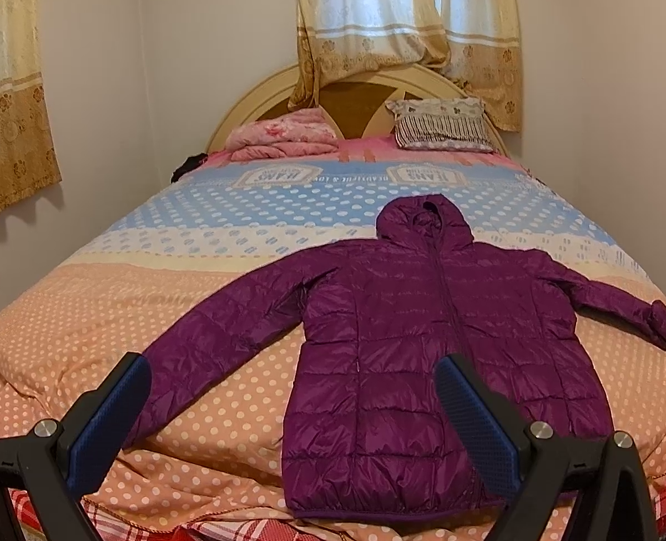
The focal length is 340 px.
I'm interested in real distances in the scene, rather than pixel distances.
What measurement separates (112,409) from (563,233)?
3.430 feet

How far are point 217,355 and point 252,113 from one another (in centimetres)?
201.5

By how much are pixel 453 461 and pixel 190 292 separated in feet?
1.80

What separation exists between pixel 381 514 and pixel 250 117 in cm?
227.6

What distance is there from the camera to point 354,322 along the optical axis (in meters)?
0.52

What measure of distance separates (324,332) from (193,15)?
2420mm

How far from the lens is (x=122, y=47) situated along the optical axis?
1.67 metres

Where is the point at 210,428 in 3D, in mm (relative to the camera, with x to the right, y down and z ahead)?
(-145, 197, 368)

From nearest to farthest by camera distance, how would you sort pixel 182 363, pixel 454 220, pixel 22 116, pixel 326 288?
pixel 182 363 < pixel 326 288 < pixel 454 220 < pixel 22 116

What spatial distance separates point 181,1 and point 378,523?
9.181ft

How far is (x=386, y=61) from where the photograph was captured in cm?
175.5

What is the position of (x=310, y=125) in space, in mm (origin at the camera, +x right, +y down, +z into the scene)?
(-106, -766, 1694)

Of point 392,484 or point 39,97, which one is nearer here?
point 392,484

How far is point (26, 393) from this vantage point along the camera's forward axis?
0.36 meters

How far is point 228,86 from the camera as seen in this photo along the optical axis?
2.00 meters

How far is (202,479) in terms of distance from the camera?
0.34 metres

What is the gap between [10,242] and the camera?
1.10m

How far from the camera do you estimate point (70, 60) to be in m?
1.25

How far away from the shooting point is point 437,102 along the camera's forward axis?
1.77 m

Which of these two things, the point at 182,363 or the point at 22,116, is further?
the point at 22,116

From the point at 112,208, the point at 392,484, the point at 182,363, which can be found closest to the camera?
the point at 392,484

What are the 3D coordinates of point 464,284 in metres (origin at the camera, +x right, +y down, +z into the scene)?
(0.250, 0.029, 0.613)
